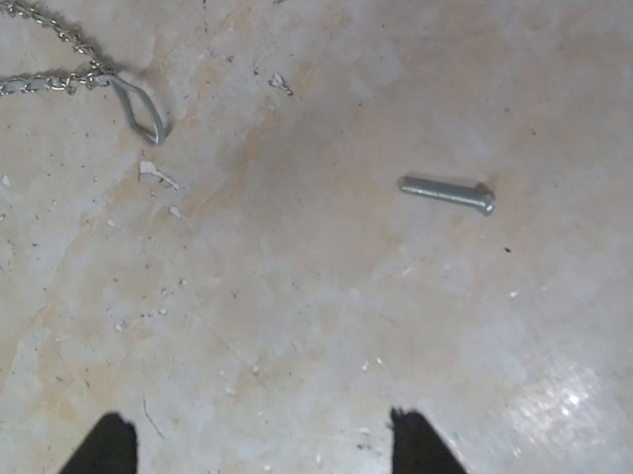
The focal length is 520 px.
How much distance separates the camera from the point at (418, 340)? 21.3 cm.
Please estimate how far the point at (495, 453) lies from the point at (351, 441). 5.0 cm.
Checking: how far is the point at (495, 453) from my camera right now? 21.3 cm.
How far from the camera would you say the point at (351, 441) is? 21.6 cm.
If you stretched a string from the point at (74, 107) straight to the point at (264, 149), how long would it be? 9.0 cm.
